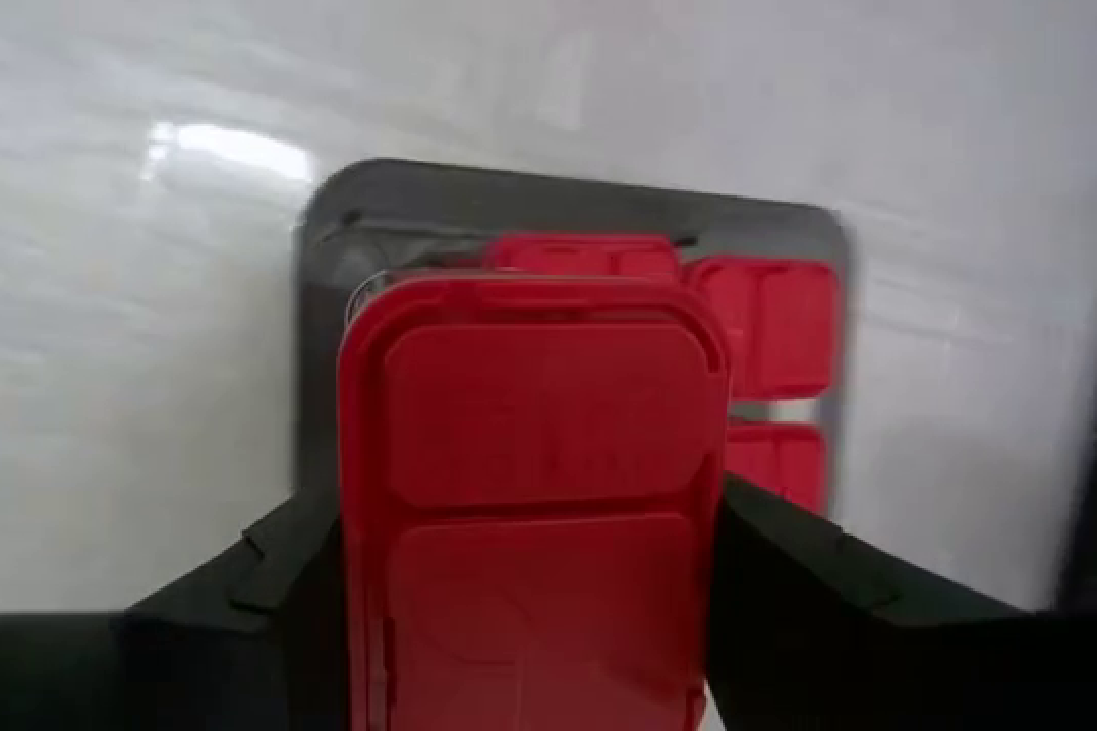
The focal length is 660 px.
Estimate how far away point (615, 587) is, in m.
0.077
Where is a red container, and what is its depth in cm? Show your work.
Position in the image: (534, 385)
Endpoints: (342, 503), (715, 503)
Span in pixels = 715 − 342 = 373 px
Real span ≈ 4.5 cm
Depth = focal length × real span ÷ span in pixels = 660 × 4.5 ÷ 373 = 8.0 cm
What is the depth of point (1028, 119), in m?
0.360
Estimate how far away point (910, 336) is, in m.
0.354
